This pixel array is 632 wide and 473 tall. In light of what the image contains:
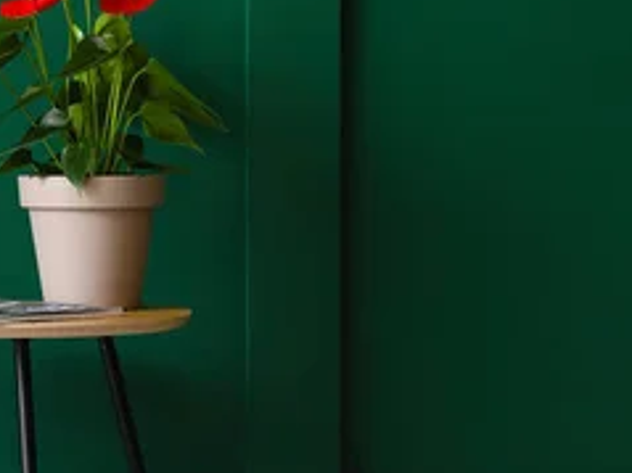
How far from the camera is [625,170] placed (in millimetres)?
2188

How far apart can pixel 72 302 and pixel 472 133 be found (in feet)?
2.16

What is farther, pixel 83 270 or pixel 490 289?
pixel 490 289

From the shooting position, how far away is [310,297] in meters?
2.13

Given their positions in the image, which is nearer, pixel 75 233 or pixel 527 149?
pixel 75 233

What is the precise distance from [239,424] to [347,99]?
1.62 feet

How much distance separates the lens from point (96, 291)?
1.85 meters

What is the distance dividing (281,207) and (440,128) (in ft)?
0.84

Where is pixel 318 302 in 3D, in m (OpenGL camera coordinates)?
(0.00, -0.09, -2.13)

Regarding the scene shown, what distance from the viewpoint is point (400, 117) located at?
2157 mm

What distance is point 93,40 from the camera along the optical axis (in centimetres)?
180

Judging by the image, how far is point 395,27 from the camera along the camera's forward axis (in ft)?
7.06

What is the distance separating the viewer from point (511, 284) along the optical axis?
7.15ft

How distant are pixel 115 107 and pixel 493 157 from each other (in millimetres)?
598

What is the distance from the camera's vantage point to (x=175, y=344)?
7.02 feet

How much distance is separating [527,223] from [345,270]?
0.89 ft

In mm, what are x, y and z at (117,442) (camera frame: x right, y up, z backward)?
(-284, -295, -2128)

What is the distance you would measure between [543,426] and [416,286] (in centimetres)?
27

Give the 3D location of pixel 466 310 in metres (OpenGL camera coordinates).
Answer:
(0.21, -0.11, -2.18)

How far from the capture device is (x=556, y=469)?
2191 mm
